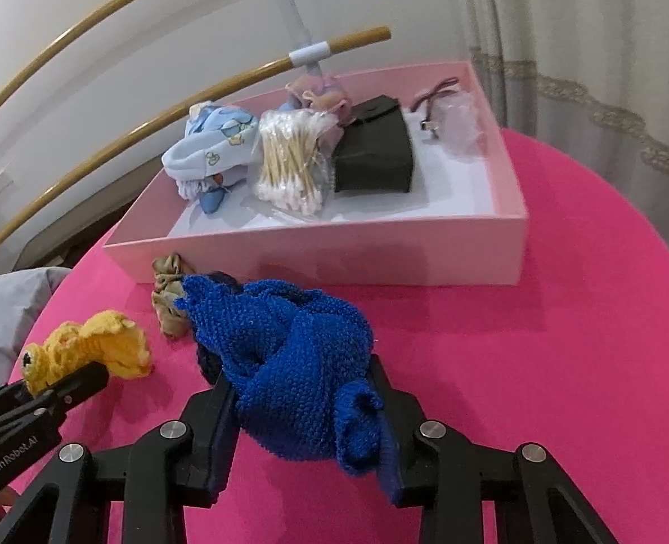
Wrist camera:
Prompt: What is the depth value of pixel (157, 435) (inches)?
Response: 2.7 in.

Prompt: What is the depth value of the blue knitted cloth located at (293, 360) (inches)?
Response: 3.8 in.

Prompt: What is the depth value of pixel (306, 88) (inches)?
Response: 10.1 in.

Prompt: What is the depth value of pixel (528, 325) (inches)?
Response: 6.2 in.

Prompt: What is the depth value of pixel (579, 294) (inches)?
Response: 6.3 in.

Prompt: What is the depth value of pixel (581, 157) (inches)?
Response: 37.6 in.

